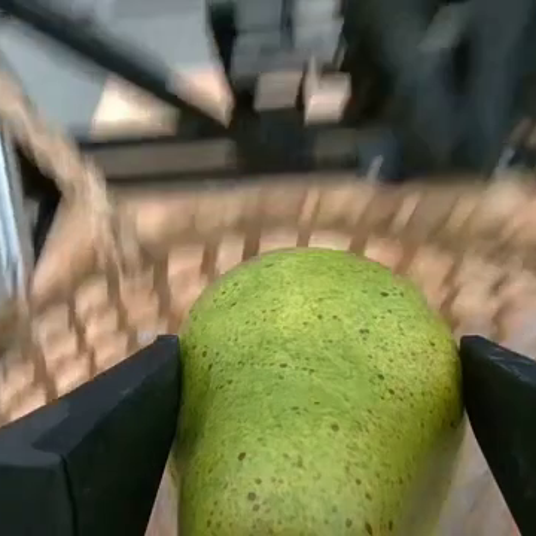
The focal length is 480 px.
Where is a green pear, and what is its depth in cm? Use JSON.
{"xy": [314, 389], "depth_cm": 8.5}
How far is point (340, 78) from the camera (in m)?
0.22
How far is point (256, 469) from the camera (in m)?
0.08
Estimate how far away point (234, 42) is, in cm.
20.6
